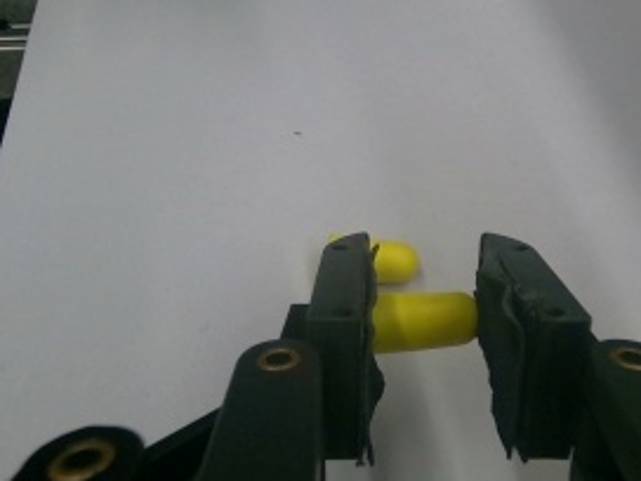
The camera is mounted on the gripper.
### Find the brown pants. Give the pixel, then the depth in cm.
No brown pants in view.

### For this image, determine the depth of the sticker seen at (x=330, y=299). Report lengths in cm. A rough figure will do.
Not found.

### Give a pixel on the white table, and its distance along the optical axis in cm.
(x=175, y=137), 17 centimeters

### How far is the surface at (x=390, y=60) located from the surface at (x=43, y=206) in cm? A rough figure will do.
12 centimeters.

